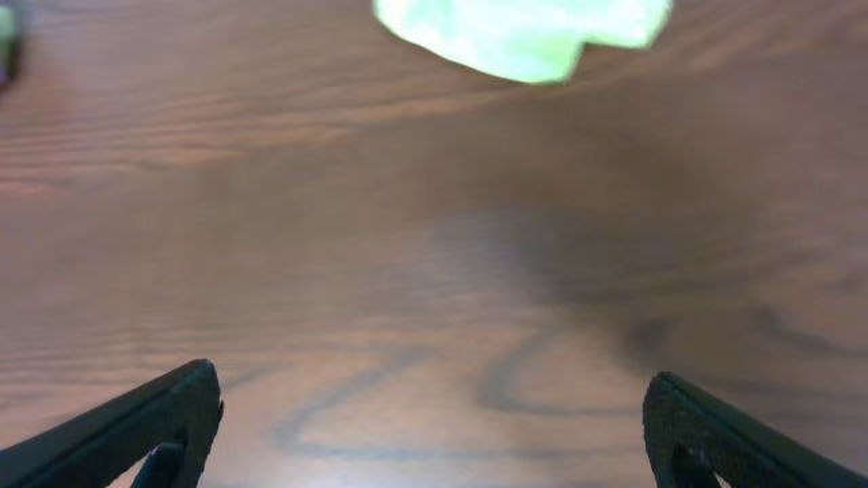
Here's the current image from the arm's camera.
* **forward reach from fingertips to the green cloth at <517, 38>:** 31.0 centimetres.
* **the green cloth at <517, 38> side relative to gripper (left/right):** Right.
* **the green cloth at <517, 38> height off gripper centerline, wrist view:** Up by 7.4 centimetres.
